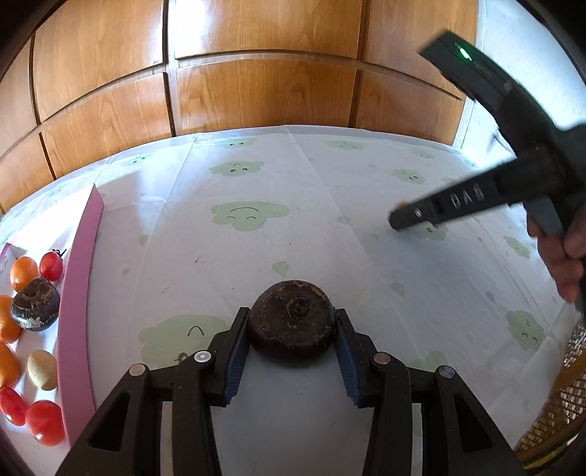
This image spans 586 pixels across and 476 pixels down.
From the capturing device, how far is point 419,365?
10.3 cm

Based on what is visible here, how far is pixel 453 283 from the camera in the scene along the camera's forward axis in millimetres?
147

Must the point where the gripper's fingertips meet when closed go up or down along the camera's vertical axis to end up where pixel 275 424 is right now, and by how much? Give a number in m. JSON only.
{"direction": "down", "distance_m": 0.043}

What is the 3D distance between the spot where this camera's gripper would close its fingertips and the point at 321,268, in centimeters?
3.9

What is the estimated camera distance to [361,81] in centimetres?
35.9

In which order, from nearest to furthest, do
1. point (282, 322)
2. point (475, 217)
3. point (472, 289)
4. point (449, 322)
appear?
1. point (282, 322)
2. point (449, 322)
3. point (472, 289)
4. point (475, 217)

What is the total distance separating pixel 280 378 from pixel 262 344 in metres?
0.023

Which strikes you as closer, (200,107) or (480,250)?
(480,250)

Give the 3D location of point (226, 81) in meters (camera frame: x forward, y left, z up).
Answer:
(0.318, 0.122, 0.326)

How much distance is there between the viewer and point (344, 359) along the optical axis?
82mm

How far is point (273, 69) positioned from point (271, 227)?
0.358 metres

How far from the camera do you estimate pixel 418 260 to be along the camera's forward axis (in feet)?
0.537

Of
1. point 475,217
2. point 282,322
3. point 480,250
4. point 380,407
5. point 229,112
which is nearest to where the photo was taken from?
point 380,407

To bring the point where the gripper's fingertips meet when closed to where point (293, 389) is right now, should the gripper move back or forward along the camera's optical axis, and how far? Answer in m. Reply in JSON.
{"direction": "back", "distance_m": 0.035}

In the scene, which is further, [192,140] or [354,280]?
[192,140]

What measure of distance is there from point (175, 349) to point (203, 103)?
432 mm

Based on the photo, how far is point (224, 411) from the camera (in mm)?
84

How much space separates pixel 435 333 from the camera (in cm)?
11.7

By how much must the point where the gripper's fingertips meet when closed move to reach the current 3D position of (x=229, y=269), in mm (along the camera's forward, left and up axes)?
(16, 41, 25)

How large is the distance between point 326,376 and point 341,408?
0.063 ft

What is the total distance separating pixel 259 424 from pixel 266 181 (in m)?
0.217

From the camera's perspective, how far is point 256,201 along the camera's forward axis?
0.204 metres

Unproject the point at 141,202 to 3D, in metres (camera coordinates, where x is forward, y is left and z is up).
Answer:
(0.195, 0.158, 0.055)

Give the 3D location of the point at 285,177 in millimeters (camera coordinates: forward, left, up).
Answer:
(240, 6, 86)

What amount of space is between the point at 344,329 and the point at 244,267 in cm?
8.2

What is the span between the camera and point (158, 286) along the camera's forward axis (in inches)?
5.14

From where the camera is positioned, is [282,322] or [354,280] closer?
[282,322]
